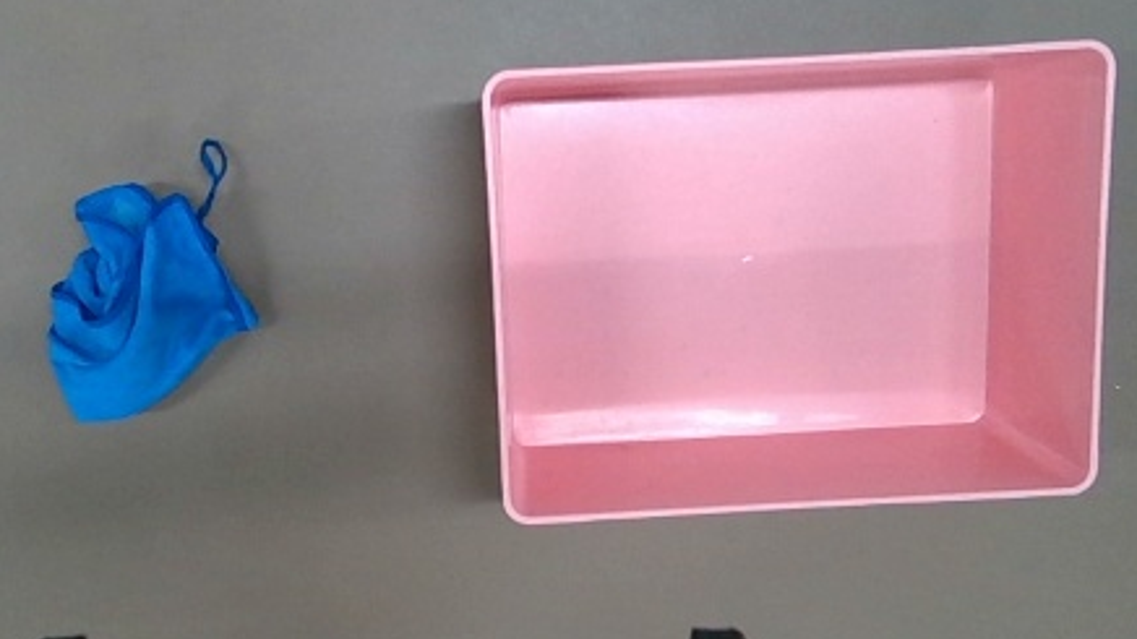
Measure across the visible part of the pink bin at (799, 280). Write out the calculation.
Physical size ≈ 33.2 cm
Edges: (493, 298), (1100, 267)
Apparent size = √((1100 − 493)² + (298 − 267)²) = 608 px
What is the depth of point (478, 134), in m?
0.606
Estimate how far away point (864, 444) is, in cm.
61.0
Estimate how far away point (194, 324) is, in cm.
60.6
